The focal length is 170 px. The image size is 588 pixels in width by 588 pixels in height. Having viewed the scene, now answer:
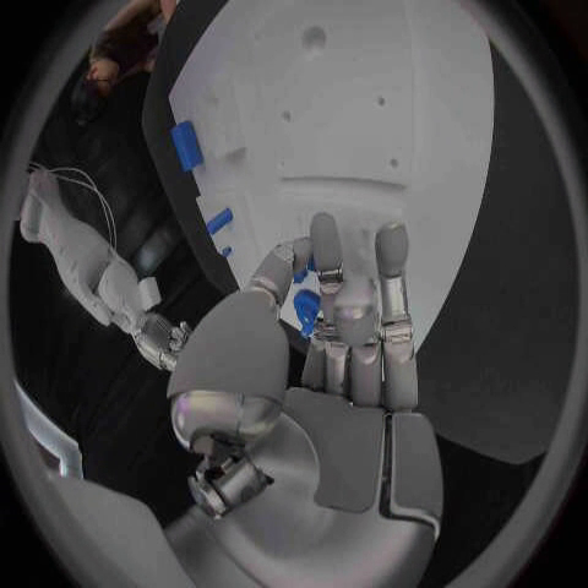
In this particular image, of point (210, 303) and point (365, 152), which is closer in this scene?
point (365, 152)

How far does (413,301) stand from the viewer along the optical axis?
0.13 m

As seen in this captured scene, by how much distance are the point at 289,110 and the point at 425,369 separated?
0.27m

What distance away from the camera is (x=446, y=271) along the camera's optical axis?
94mm

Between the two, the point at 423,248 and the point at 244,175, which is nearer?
the point at 423,248

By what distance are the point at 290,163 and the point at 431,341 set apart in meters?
0.20

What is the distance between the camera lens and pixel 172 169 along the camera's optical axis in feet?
0.94

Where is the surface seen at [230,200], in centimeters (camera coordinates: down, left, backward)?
(-9.7, 8.5, -19.0)

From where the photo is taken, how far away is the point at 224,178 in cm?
19.0

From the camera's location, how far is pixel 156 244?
0.71 m

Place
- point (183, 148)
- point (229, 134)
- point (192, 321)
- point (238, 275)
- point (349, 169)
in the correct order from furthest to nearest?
point (192, 321)
point (238, 275)
point (183, 148)
point (229, 134)
point (349, 169)

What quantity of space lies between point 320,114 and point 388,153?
0.05 m

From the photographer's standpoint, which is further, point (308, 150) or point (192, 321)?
point (192, 321)

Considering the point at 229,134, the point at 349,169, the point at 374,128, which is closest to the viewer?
the point at 374,128

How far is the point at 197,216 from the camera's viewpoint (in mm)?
330

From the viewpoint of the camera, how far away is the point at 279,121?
4.06 inches

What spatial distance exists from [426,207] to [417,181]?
1.5 centimetres

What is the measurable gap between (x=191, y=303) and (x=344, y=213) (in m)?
1.21

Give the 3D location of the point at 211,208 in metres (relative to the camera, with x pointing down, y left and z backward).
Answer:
(-0.111, 0.139, -0.234)

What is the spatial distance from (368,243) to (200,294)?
121.6cm

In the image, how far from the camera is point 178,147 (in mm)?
160

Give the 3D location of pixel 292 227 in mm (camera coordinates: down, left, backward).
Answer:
(-55, 5, -163)

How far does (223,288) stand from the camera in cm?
53.6
